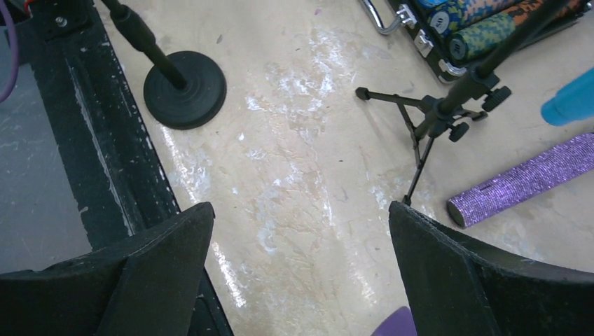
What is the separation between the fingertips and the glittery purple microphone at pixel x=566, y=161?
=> roughly 0.352m
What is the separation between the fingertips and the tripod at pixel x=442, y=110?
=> roughly 0.211m
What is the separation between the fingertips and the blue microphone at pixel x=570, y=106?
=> roughly 0.244m
